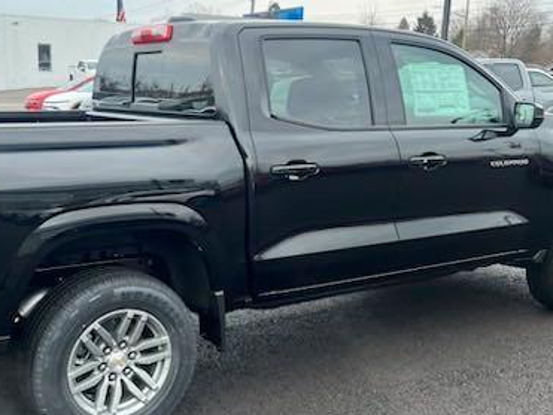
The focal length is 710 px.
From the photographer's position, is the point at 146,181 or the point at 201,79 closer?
the point at 146,181

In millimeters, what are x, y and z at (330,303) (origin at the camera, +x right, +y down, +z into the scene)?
(400, 726, 5406)

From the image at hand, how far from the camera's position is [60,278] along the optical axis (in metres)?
3.25

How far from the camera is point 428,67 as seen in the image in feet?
14.5

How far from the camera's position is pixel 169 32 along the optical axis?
396 centimetres

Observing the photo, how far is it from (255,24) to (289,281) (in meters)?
1.33

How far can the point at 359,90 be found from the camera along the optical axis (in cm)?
403

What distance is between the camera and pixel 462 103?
4.54 metres

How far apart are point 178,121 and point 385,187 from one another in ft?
4.10

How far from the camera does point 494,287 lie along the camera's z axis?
5909mm

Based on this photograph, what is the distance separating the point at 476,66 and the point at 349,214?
1.43 metres

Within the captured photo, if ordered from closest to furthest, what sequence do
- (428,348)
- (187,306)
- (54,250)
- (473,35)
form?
(54,250), (187,306), (428,348), (473,35)

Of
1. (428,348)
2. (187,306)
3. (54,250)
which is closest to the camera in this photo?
(54,250)

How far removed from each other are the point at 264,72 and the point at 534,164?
2.05 meters

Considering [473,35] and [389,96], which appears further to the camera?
[473,35]

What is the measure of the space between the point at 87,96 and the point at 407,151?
13.9 m

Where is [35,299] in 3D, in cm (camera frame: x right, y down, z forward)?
(-106, 40, 302)

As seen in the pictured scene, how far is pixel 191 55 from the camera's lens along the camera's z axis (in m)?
3.78

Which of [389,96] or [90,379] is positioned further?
[389,96]

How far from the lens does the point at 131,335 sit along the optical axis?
3.20m

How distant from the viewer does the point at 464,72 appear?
15.1 feet

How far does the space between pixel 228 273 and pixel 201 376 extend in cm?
85

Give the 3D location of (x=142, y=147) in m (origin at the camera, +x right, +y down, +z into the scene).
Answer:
(-0.60, -0.27, 3.17)
